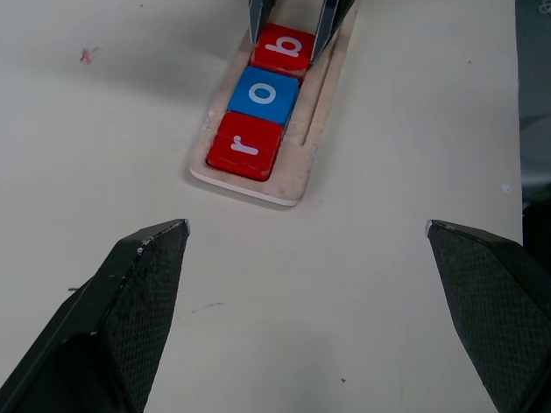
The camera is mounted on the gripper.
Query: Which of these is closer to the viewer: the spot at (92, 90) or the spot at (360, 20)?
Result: the spot at (92, 90)
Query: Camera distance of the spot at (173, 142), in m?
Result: ~0.173 m
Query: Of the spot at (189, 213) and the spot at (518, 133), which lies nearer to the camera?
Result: the spot at (189, 213)
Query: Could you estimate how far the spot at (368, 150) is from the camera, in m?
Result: ~0.180 m
